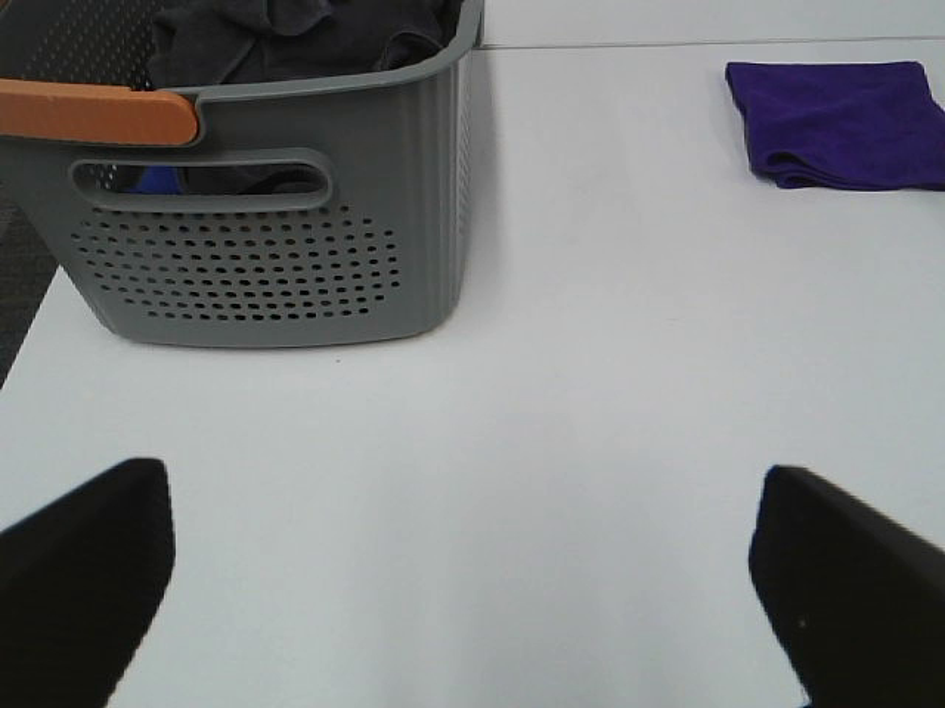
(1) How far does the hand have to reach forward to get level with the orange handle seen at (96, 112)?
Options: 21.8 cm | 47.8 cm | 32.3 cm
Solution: 21.8 cm
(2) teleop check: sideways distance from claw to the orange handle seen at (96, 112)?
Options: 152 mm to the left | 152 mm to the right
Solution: 152 mm to the left
